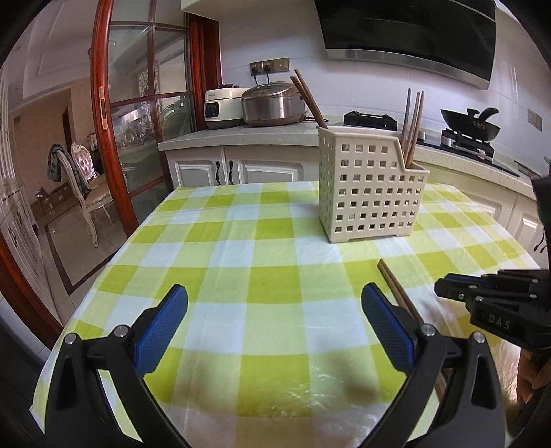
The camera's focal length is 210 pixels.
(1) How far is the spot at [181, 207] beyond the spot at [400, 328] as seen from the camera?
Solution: 34.7 centimeters
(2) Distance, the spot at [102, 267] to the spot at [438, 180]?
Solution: 216.4 centimeters
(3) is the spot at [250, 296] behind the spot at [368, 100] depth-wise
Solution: no
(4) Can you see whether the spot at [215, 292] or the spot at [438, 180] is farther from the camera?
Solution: the spot at [438, 180]
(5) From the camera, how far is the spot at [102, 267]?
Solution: 132.0 centimeters
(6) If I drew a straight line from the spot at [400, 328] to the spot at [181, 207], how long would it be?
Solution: 43.7 centimeters
